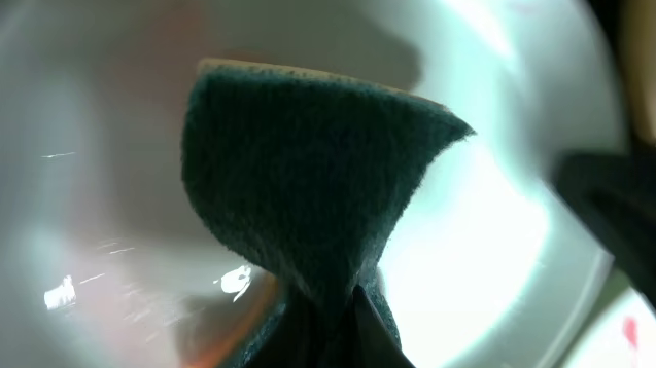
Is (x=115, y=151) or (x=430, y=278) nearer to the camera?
(x=115, y=151)

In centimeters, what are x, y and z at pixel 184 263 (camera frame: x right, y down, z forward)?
(-4.3, 2.4, 10.1)

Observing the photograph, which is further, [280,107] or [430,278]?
[430,278]

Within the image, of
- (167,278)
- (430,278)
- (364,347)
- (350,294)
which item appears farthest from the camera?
(430,278)

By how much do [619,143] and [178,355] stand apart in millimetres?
157

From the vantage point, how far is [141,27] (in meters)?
0.080

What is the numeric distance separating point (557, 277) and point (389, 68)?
11.6cm

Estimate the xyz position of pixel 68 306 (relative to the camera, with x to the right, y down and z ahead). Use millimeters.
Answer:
(-75, 36, 96)

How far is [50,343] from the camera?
0.322ft

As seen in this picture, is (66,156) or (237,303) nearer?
(66,156)

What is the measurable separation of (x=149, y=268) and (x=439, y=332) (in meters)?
0.109

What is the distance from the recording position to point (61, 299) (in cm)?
9.5

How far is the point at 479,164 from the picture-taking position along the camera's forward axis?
11.6 cm

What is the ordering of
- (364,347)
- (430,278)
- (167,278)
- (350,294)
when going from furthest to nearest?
(430,278)
(167,278)
(350,294)
(364,347)

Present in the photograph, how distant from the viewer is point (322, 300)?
78 millimetres

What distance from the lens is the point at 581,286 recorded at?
0.143m

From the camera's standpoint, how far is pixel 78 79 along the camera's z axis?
0.081 metres

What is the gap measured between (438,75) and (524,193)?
5.6 centimetres

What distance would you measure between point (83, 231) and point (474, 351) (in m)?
0.151

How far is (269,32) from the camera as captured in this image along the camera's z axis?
0.283 ft

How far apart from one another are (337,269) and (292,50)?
58mm

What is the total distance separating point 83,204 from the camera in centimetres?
9.0

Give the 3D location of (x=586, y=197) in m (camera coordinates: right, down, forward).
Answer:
(0.080, 0.004, 0.102)
